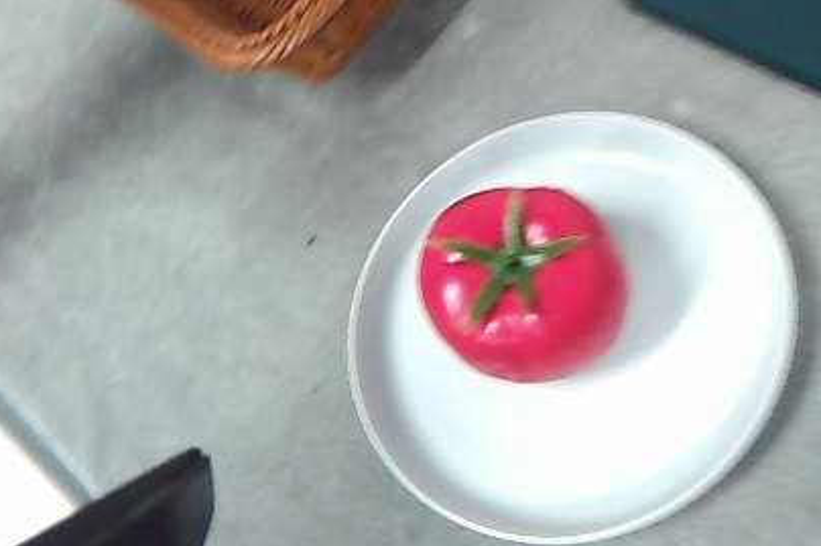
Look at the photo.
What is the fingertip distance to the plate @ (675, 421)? 24.0 cm.
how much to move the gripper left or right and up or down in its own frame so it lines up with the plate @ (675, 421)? Right by 5.6 cm; down by 11.6 cm.
